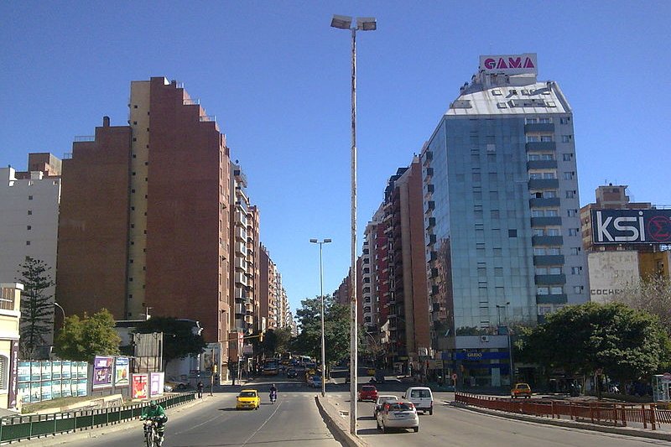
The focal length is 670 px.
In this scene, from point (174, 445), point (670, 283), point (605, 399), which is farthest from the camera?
point (670, 283)

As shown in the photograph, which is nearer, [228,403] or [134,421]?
[134,421]

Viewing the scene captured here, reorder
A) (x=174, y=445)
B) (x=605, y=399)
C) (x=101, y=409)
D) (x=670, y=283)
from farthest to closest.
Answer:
(x=670, y=283) > (x=605, y=399) > (x=101, y=409) > (x=174, y=445)

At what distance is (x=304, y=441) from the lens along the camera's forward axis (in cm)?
2514

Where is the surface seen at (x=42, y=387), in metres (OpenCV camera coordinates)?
(-16.68, 9.35, 37.88)

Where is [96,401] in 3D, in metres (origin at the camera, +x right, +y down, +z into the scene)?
(-14.86, 11.03, 41.31)

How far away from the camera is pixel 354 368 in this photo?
23906 millimetres

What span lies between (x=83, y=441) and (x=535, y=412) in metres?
23.1

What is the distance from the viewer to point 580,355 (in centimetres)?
5722

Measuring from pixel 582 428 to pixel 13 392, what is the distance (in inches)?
1114

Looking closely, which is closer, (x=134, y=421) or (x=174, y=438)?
(x=174, y=438)

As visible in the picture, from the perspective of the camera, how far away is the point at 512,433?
2775 cm

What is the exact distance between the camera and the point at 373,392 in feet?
181

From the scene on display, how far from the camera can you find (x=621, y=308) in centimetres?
5772

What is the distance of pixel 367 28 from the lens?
2477 cm

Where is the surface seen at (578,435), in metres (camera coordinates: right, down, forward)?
(9.54, 8.34, 26.16)

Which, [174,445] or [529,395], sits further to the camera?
[529,395]

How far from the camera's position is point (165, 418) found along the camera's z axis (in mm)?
22656

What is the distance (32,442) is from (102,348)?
48.8m

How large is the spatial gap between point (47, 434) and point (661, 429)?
23764mm

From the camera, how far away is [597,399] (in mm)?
52531

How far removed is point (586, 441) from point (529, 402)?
14.6m

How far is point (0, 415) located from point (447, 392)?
55059 mm
